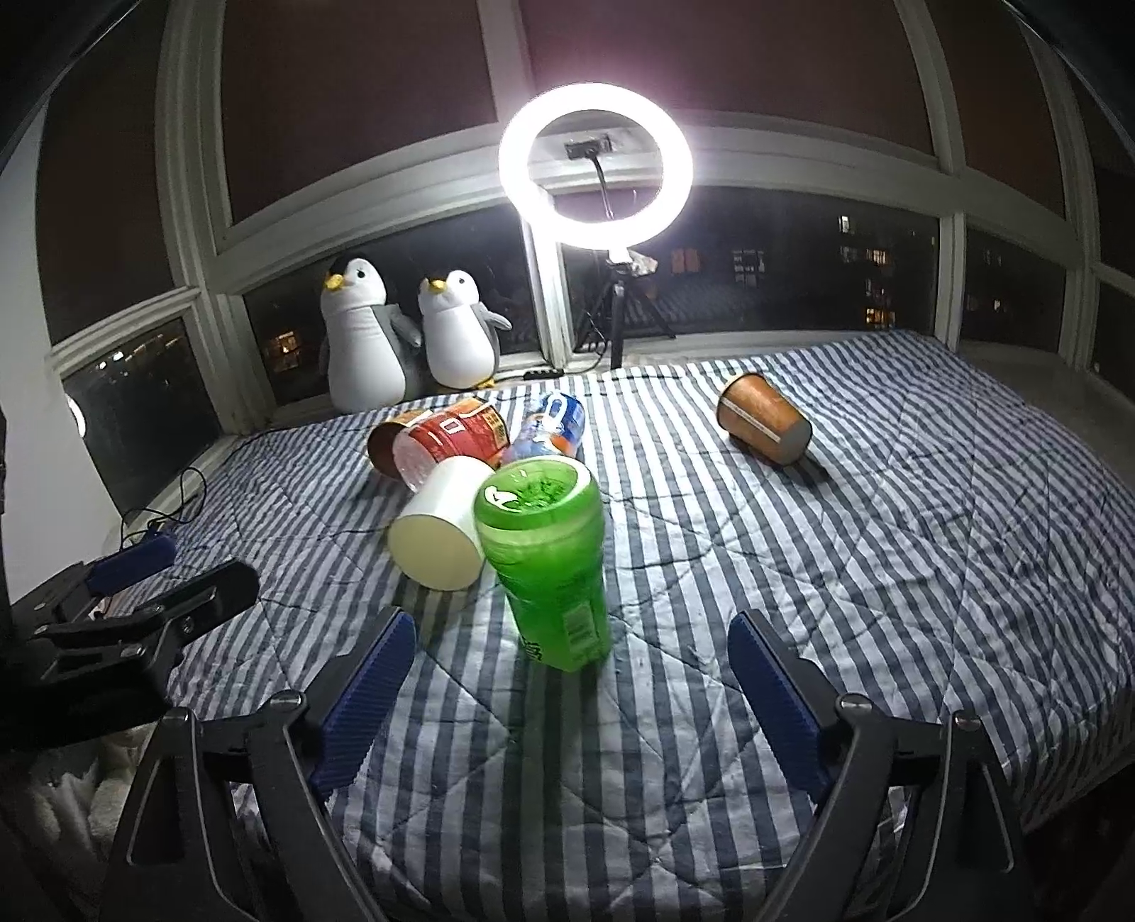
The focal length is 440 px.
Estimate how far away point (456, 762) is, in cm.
20.9
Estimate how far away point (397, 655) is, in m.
0.10
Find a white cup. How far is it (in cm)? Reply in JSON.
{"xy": [443, 532], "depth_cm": 29.9}
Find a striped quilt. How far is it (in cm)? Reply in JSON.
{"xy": [780, 540], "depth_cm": 31.9}
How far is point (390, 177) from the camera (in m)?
0.55
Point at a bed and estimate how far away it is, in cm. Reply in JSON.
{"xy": [851, 568], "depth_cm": 27.8}
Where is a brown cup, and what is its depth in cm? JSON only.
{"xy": [766, 419], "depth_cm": 38.4}
